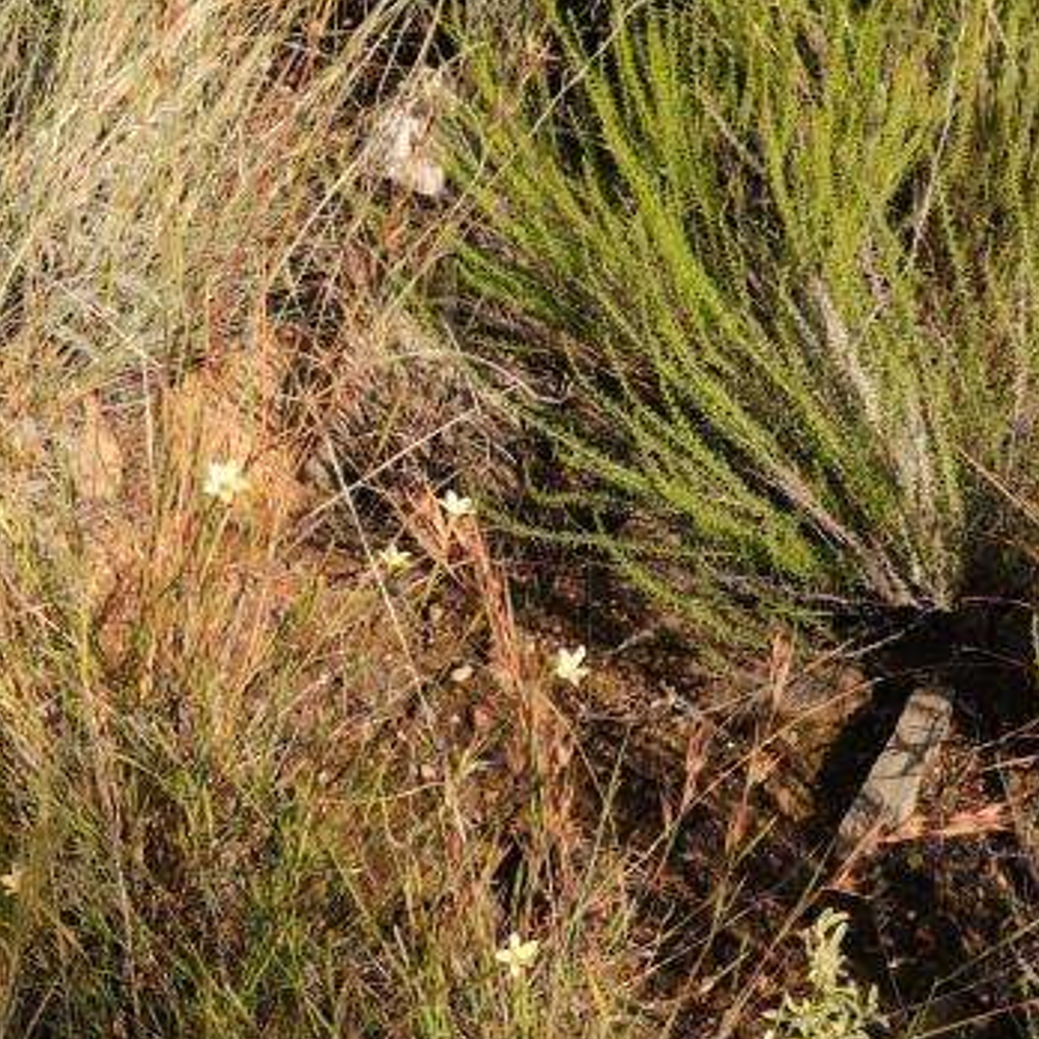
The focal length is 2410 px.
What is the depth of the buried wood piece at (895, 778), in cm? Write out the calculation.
Edges: (944, 695), (860, 850)
Real size: about 18.2 cm
Size in the image = sqrt((944 - 860)^2 + (850 - 695)^2) = 176 px
Distance = focal length * real size / size in the image = 2410 * 18.2 / 176 = 249.2 cm
